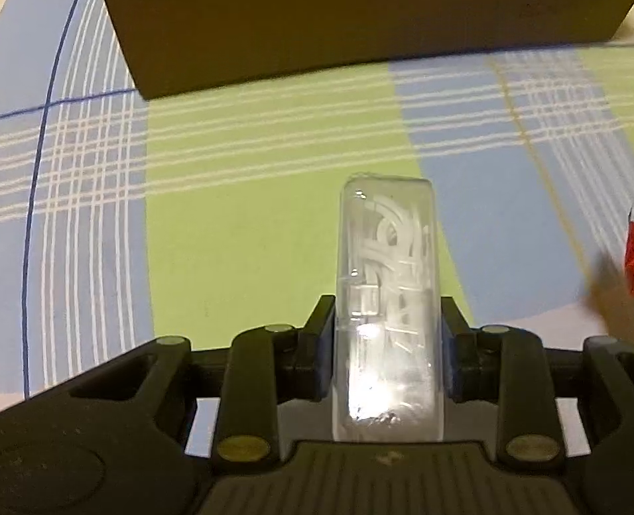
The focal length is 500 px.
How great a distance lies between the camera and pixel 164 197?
249mm

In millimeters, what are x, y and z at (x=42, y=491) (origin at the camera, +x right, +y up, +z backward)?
(-36, -31, -51)

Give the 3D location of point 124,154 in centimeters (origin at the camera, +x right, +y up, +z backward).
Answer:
(-11.0, 5.4, -25.9)

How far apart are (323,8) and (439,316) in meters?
0.18

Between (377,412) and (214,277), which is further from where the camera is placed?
(214,277)

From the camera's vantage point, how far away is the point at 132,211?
24.6 centimetres

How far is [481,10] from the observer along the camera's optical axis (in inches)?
9.94

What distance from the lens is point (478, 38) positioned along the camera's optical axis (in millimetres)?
278

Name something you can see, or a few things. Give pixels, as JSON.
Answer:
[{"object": "clear plastic case", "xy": [387, 289]}]

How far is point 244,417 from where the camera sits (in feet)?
0.24

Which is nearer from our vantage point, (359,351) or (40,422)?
(40,422)

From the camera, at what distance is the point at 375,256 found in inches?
5.55

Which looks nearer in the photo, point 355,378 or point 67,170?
point 355,378

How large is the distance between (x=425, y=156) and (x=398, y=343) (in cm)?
15.1

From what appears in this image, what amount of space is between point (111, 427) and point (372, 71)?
0.26 meters

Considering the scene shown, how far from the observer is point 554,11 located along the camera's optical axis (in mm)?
260

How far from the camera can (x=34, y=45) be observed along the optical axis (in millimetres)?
289

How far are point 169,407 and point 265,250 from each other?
16.2 centimetres
